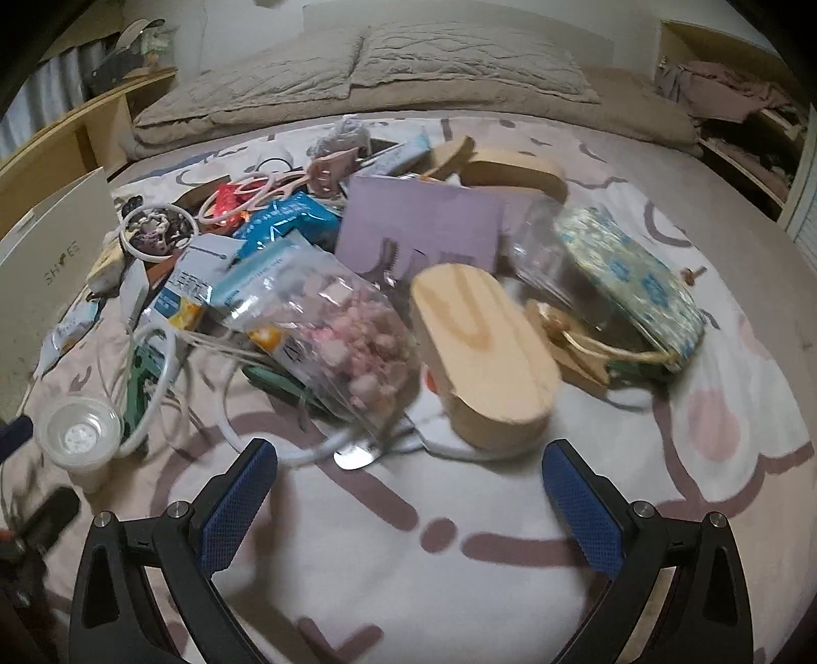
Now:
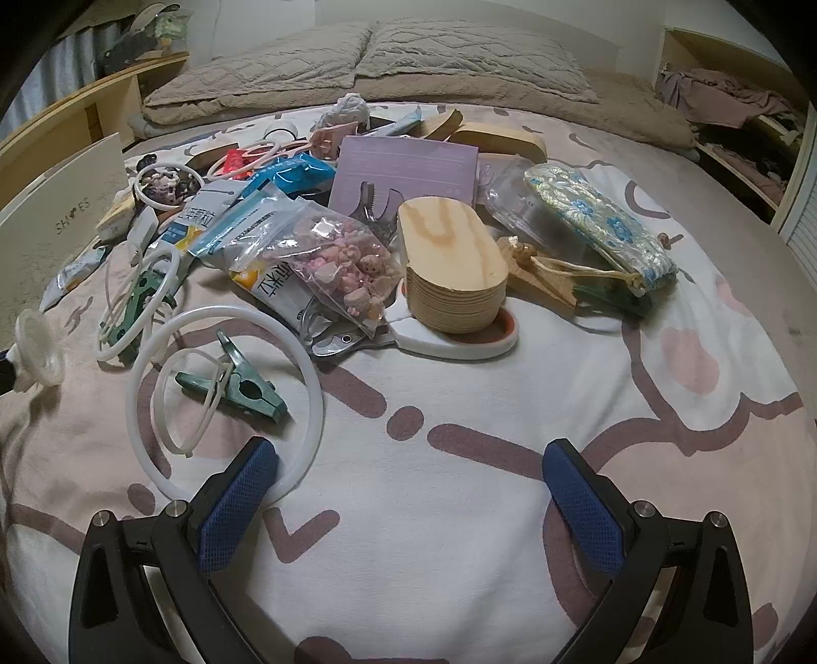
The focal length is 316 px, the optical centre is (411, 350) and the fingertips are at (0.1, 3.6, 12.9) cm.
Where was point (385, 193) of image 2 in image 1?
[408, 253]
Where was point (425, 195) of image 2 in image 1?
[440, 260]
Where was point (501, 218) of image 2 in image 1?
[526, 277]
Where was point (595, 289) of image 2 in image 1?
[628, 364]
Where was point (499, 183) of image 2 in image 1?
[523, 233]
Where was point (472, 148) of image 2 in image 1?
[492, 193]
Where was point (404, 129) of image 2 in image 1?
[412, 161]
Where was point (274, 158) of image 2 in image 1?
[269, 197]
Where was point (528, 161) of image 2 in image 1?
[550, 198]
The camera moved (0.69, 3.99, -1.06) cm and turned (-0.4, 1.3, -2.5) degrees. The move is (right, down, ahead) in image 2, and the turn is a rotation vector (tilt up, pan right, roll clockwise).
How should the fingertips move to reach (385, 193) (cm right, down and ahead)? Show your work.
Match in image 1: (408, 253)
Lens distortion: too large to triangulate
Estimated depth ≈ 17.6 cm
Right of the camera ≈ -1.6 cm
Down from the camera ≈ -9.6 cm
Offset = (right, down, depth) − fingertips = (-1.6, -9.6, 17.6) − (0.1, 3.6, 12.9) = (-1.7, -13.2, 4.7) cm
Between the fingers? no
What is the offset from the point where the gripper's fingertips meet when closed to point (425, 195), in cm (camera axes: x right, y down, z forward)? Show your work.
Match in image 1: (440, 260)
Lens distortion: too large to triangulate
Estimated depth ≈ 17.5 cm
Right of the camera ≈ 0.8 cm
Down from the camera ≈ -9.4 cm
Offset = (right, down, depth) − fingertips = (0.8, -9.4, 17.5) − (0.1, 3.6, 12.9) = (0.7, -13.0, 4.6) cm
Between the fingers? no
